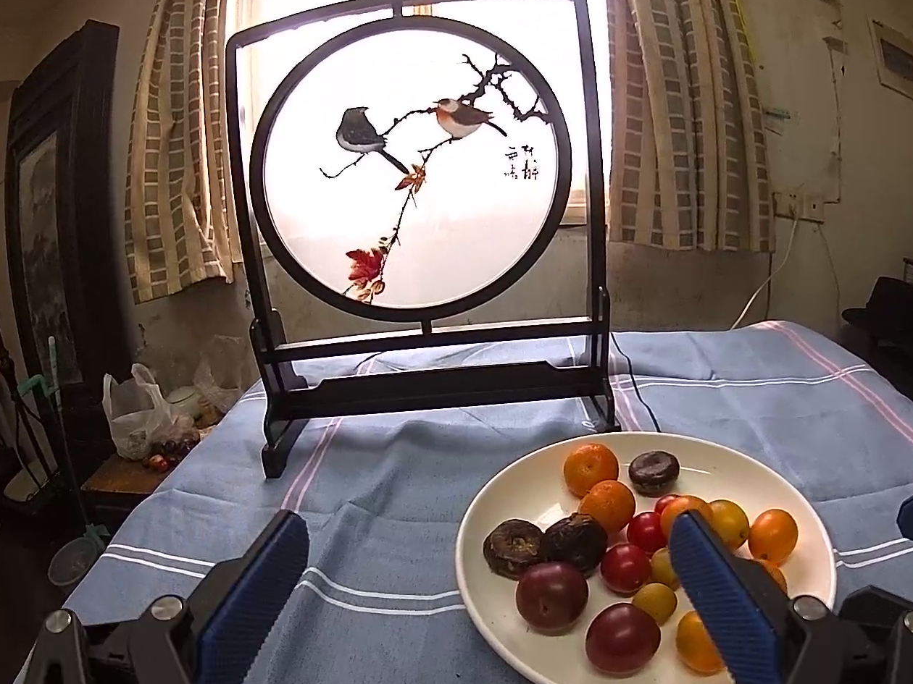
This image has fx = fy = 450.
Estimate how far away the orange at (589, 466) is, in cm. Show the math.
True size ≈ 4.4 cm
Endpoints: (564, 479), (614, 454)
Apparent size = √((614 − 564)² + (479 − 454)²) = 56 px
Distance from the camera = focal length × true size ÷ apparent size = 450 × 4.4 ÷ 56 = 35.4 cm
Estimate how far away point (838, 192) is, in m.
0.918
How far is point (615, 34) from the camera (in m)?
0.717
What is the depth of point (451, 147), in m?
0.361
